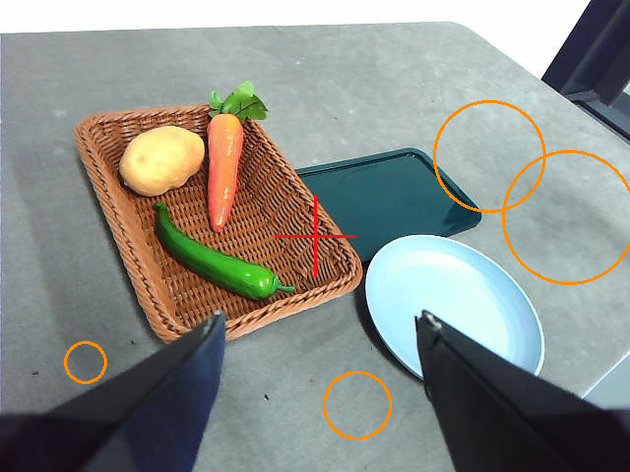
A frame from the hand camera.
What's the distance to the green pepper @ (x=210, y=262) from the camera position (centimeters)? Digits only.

41.1

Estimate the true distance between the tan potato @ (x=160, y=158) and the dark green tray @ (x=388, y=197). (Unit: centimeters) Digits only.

28.9

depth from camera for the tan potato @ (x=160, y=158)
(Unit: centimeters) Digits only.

44.7

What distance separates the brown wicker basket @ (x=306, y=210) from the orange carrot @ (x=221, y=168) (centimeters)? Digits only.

10.3

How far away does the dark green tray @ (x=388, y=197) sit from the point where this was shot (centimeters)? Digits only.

59.3

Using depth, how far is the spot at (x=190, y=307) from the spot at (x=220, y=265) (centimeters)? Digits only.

4.6

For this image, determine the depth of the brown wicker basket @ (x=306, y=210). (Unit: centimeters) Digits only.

45.8

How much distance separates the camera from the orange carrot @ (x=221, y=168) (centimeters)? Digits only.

47.6

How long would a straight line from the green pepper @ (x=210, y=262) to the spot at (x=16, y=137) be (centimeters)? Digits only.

28.8

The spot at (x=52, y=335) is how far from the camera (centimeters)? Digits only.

36.8

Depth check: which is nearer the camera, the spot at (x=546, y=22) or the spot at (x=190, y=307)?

spot at (x=190, y=307)

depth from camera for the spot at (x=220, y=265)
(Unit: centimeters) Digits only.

40.9

